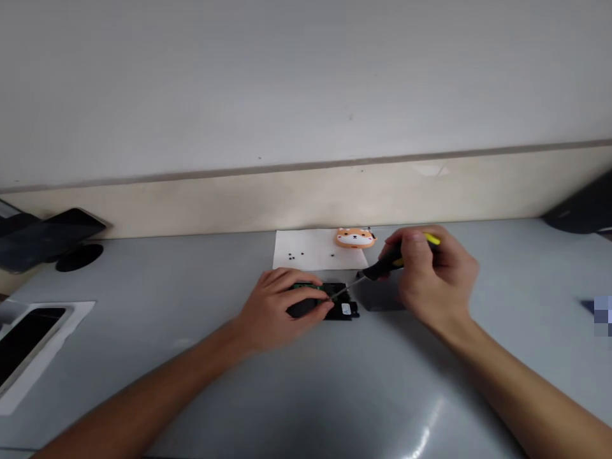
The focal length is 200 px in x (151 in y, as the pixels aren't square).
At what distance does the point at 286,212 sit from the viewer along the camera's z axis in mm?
392

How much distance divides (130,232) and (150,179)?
0.211m

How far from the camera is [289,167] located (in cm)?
31.1

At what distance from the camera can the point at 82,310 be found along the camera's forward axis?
300 mm

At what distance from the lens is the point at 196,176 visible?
1.017ft

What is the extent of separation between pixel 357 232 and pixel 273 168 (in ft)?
0.705

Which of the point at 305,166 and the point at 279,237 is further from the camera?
the point at 279,237

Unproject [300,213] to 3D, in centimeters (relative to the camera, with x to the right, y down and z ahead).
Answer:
(-1.3, -4.3, 39.4)

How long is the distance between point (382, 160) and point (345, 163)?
0.058 meters

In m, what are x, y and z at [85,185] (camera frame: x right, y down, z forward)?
(-0.402, -0.106, 0.312)

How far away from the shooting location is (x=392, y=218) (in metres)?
0.419

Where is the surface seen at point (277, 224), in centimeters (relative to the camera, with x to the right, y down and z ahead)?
(-6.2, -1.3, 41.9)

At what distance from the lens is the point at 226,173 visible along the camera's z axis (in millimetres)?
312

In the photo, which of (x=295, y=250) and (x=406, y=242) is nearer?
(x=406, y=242)

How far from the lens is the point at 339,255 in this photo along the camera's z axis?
384 mm

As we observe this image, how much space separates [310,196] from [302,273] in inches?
7.14

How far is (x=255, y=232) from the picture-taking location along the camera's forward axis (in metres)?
0.442

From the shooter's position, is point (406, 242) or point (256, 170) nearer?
point (406, 242)

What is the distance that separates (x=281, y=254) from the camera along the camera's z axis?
0.383m

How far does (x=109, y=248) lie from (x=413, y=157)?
65.9 centimetres

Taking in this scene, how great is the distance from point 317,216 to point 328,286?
0.174 metres

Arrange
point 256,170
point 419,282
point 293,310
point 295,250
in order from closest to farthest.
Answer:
point 419,282
point 293,310
point 256,170
point 295,250

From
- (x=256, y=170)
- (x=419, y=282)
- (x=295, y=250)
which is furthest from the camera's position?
(x=295, y=250)
